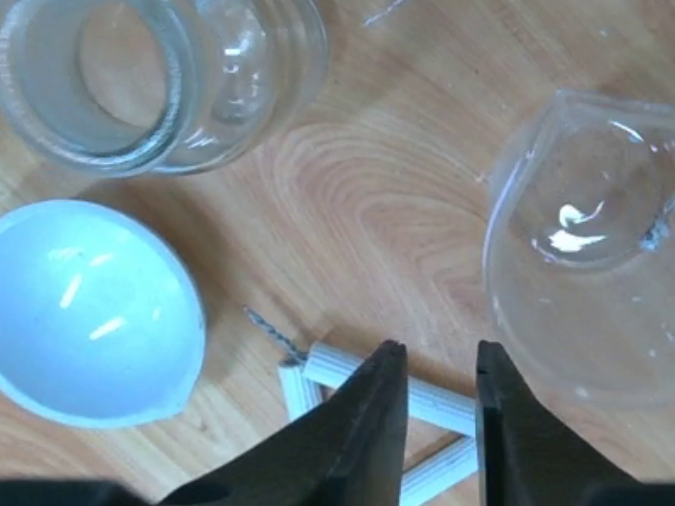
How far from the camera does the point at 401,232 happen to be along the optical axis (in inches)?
8.07

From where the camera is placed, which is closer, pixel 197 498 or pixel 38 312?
pixel 197 498

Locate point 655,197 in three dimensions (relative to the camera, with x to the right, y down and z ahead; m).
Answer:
(0.086, -0.015, 0.187)

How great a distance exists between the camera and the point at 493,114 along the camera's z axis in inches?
7.46

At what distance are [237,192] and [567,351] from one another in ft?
0.344

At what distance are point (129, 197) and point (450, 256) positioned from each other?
9.2cm

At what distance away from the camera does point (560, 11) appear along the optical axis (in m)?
0.178

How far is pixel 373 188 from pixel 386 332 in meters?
0.043

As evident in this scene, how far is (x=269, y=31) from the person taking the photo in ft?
0.610

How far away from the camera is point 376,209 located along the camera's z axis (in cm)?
20.4

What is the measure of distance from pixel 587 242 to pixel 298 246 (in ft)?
0.268

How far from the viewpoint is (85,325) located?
0.215 metres

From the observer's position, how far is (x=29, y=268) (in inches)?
8.26

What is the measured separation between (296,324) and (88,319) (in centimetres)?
5.6

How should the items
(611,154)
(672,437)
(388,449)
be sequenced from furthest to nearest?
(672,437) → (611,154) → (388,449)

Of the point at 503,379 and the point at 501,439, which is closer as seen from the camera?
the point at 501,439

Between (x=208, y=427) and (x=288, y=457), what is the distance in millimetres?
157

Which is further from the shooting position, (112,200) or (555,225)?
(112,200)

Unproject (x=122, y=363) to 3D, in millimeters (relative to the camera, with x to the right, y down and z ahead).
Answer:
(-58, 31, 215)

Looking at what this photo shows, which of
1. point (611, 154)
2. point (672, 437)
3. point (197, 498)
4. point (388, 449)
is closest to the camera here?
point (197, 498)

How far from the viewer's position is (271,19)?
0.187 m

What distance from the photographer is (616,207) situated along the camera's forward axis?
19.0 cm

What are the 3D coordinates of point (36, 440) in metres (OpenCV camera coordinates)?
(-0.094, 0.060, 0.251)
